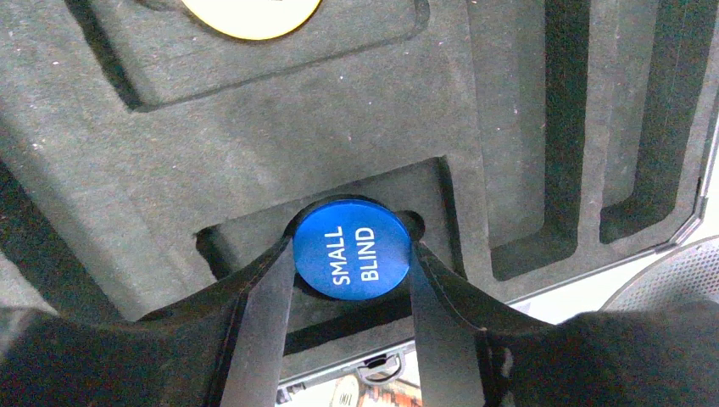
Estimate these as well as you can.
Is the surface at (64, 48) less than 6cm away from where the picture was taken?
No
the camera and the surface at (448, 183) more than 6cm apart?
Yes
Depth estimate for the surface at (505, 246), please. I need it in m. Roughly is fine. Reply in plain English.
Relative to the camera, the surface at (505, 246) sits at a depth of 0.18m.
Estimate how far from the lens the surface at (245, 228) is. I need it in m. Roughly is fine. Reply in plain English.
The estimated depth of the surface at (245, 228) from the camera is 0.14m.
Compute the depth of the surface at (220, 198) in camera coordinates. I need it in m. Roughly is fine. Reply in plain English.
Seen from the camera, the surface at (220, 198) lies at a depth of 0.12m.
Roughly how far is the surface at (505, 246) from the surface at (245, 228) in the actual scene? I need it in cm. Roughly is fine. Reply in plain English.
From the surface at (505, 246) to the surface at (245, 228) it is 12cm.
